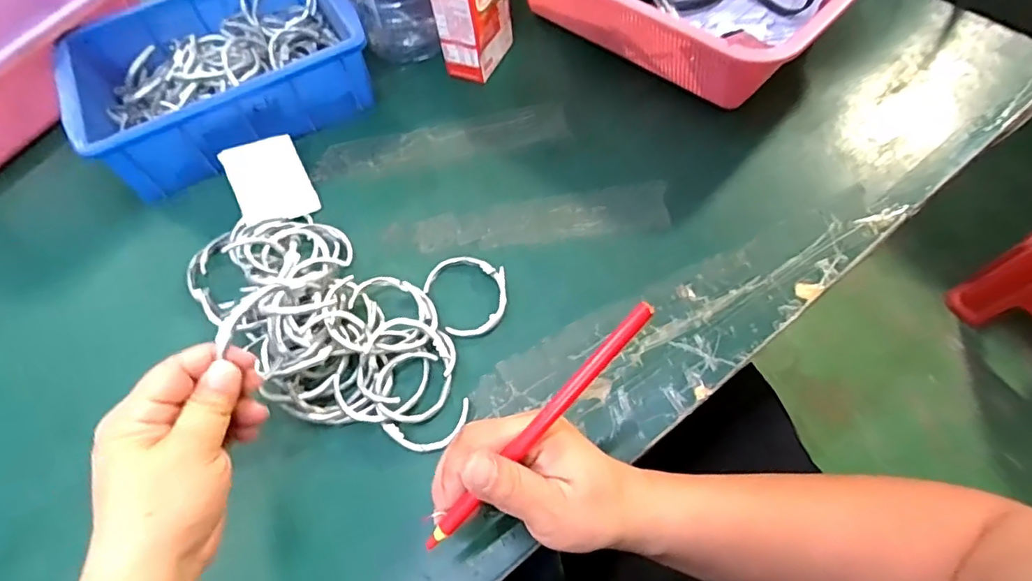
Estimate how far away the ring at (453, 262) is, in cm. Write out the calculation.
Edges: (423, 290), (506, 290)
True size parallel to the image plane ≈ 6.2 cm
Size in pixels = 506 - 423 = 83 px
Focal length ≈ 550 px
Depth = focal length × true size / size in pixels = 550 × 6.2 / 83 = 41.1 cm
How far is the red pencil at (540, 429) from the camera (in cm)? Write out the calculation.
Edges: (652, 305), (426, 547)
True size parallel to the image plane ≈ 16.4 cm
Size in pixels = √((652 - 426)² + (547 - 305)²) = 331 px
Depth = focal length × true size / size in pixels = 550 × 16.4 / 331 = 27.3 cm
